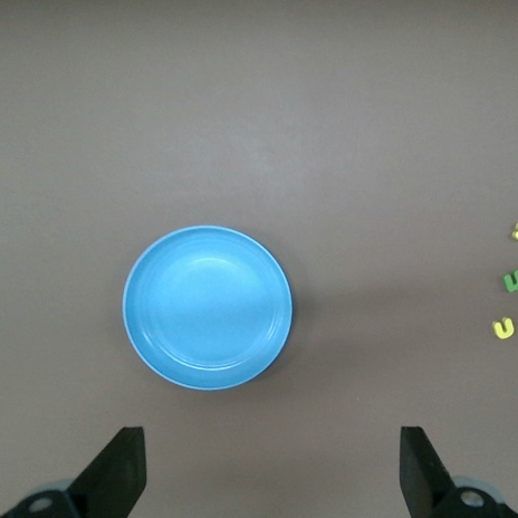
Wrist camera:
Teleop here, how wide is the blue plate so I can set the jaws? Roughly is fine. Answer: 20 centimeters
